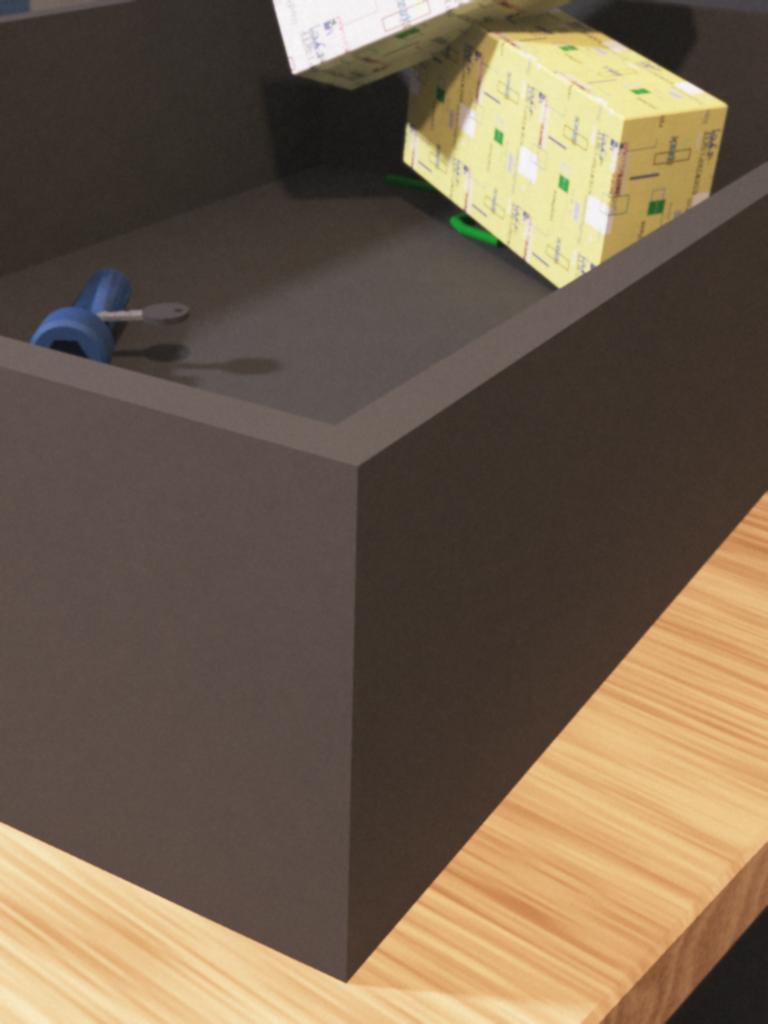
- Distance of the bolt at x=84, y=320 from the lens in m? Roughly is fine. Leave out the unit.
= 0.57
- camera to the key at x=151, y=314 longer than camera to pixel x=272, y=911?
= yes
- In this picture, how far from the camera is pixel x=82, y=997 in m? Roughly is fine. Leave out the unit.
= 0.30
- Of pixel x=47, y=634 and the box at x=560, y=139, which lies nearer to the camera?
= pixel x=47, y=634
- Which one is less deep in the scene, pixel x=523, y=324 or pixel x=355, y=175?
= pixel x=523, y=324
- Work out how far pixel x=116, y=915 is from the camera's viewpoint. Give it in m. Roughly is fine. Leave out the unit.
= 0.33
